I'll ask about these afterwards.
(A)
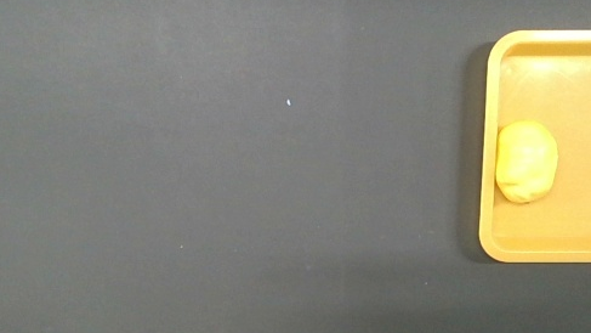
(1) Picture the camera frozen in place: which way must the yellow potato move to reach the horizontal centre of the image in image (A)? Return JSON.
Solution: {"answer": "left"}
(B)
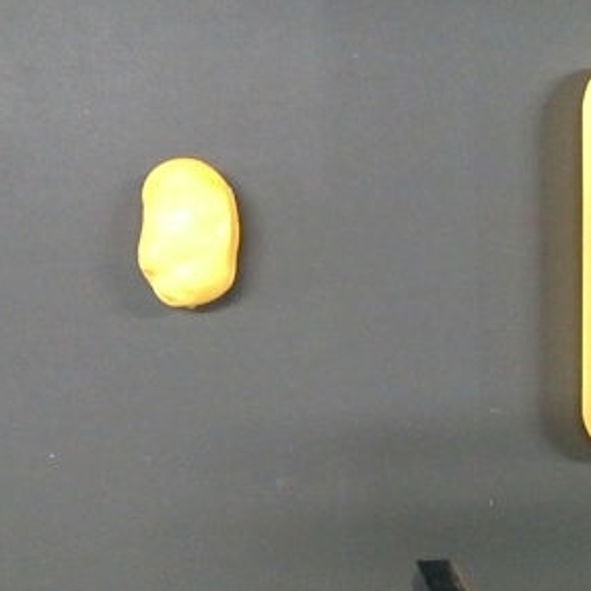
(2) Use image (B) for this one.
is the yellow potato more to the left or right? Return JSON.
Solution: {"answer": "left"}
